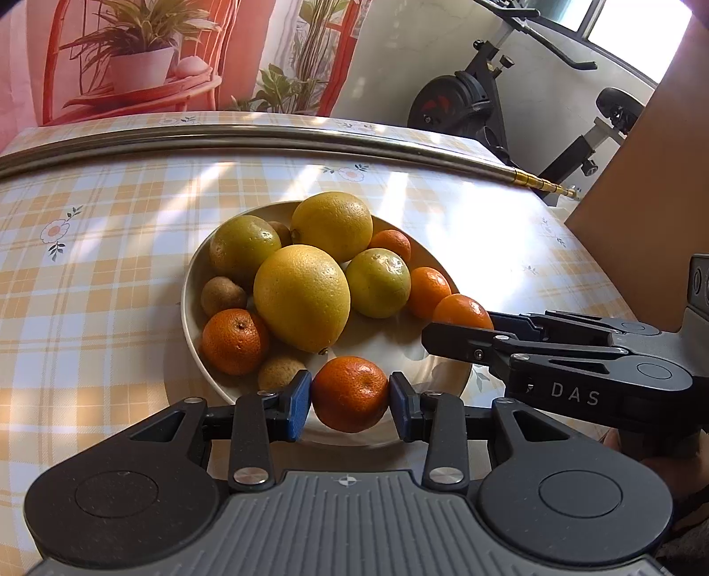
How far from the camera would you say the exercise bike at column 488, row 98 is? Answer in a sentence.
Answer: The exercise bike at column 488, row 98 appears at a camera distance of 38.9 in.
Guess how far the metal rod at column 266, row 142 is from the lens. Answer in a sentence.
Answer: The depth of the metal rod at column 266, row 142 is 13.4 in.
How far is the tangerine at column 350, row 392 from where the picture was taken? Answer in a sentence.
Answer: From the look of it, the tangerine at column 350, row 392 is 4.9 in from the camera.
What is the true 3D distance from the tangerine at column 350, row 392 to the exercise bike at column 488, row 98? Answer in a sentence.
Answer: A straight line from the tangerine at column 350, row 392 to the exercise bike at column 488, row 98 would be 50.4 in long.
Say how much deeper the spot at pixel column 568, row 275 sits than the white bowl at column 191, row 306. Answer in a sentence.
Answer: Subtracting the depth of the white bowl at column 191, row 306 from that of the spot at pixel column 568, row 275 gives 8.0 in.
